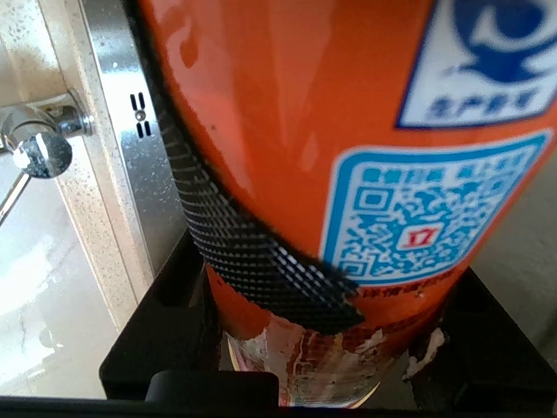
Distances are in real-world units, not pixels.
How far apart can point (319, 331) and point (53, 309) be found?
604mm

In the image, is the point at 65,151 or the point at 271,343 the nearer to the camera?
the point at 271,343

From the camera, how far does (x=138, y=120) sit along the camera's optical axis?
401mm

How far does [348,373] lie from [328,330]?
22 mm

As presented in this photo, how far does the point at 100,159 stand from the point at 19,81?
0.11 metres

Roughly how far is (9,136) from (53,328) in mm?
363

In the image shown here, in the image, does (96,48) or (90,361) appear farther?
(90,361)

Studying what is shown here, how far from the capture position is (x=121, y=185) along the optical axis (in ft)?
1.41

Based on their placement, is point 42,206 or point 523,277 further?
point 42,206

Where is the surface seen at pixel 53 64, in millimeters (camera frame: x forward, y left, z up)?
(406, 246, 158)

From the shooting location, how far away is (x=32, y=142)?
1.062 ft

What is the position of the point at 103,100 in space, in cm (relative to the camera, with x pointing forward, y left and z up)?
(37.4, 17.5, 10.9)

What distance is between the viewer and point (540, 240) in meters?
0.30

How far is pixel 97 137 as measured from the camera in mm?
402

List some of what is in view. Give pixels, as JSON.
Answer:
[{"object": "blue emblem", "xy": [492, 53]}, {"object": "orange bottle", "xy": [307, 145]}, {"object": "blue-bordered QR code label", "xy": [411, 214]}]

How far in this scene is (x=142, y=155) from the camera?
16.67 inches

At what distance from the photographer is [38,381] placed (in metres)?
0.60

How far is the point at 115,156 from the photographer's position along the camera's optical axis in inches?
16.12
